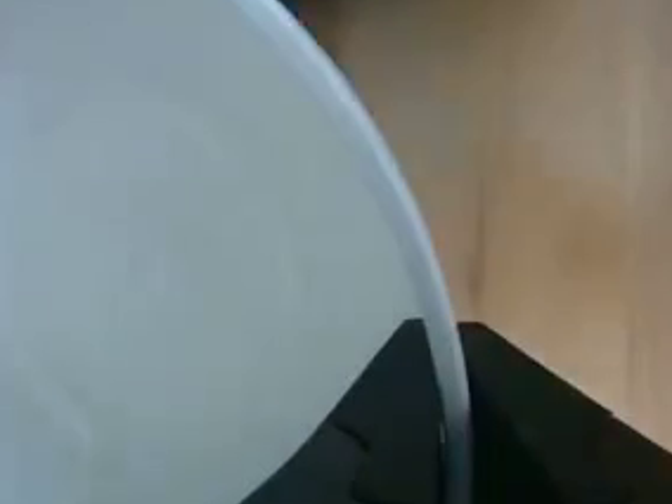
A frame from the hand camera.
Input: The point at 398,157 is how far from the camera?
Output: 24.6 centimeters
Input: How much farther from the viewer is the point at 538,8 than the point at 145,88?
Output: 11.1 centimeters
Input: Using depth, how far is the point at 386,393 from the point at 398,157?
Output: 17.3 centimeters
